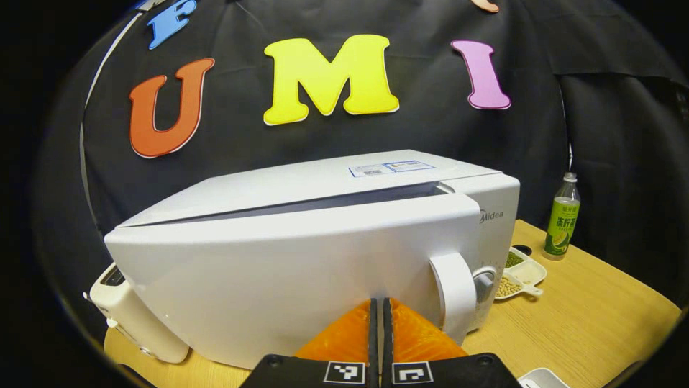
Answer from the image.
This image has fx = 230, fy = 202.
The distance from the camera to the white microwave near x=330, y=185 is 184 millimetres.
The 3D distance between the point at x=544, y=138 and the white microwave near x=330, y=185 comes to 786 millimetres.
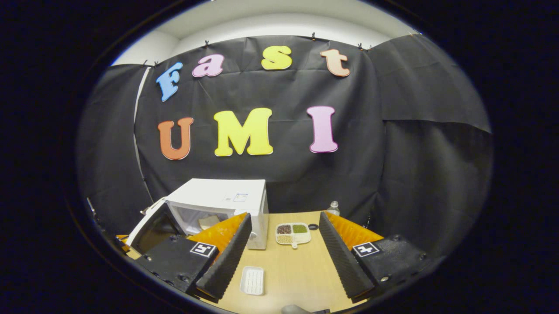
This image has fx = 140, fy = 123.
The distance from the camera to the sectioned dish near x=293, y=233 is 576 millimetres.
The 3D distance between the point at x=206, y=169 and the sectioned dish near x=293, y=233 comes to 683 millimetres.
